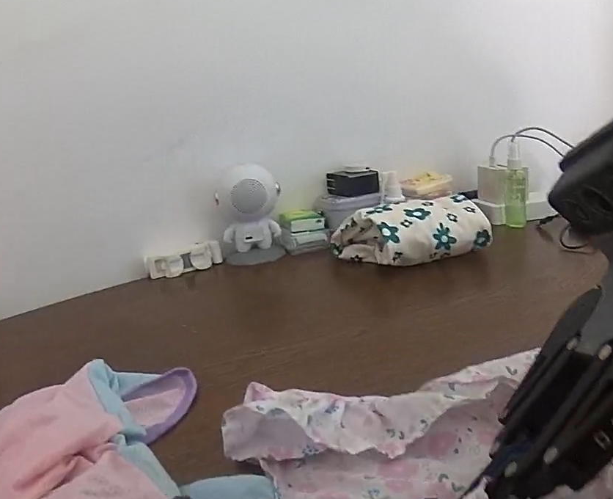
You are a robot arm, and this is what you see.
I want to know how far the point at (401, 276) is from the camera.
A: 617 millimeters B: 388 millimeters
A
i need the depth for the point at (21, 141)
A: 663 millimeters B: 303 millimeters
A
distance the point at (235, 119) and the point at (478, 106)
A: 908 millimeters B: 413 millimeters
B
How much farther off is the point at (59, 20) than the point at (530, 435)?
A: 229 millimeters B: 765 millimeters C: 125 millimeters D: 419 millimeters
D
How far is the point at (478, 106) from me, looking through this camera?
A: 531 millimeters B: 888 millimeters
B
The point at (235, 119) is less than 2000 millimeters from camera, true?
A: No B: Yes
B
